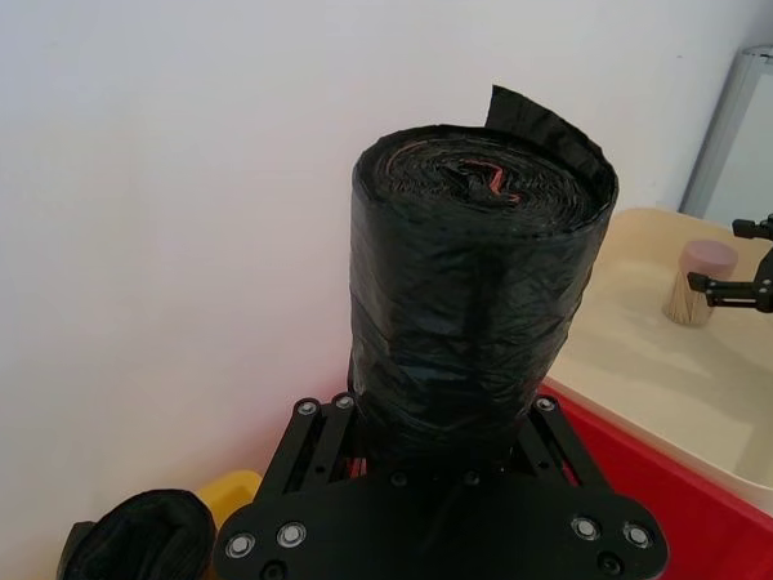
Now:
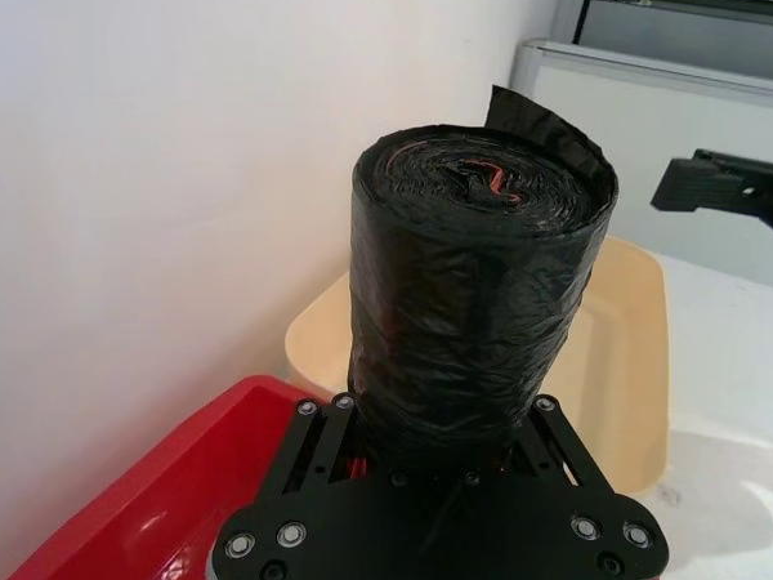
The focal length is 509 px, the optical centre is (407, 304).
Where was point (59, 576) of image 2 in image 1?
hidden
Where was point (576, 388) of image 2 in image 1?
[755, 405]
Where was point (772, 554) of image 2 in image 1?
out of view
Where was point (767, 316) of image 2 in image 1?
out of view
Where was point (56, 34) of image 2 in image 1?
[375, 98]
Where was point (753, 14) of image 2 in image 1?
out of view
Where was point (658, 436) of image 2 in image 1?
out of view
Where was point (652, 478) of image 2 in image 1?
out of view
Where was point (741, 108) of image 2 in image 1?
out of view
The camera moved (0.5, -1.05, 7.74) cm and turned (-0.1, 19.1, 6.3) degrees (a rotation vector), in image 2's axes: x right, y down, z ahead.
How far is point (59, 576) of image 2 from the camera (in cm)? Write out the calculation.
Same point in image 1: hidden, so can't triangulate
Depth by eye ≈ 19.8 cm
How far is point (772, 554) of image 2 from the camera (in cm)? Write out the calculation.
Same point in image 1: out of view, so can't triangulate
Depth by eye ≈ 32.7 cm
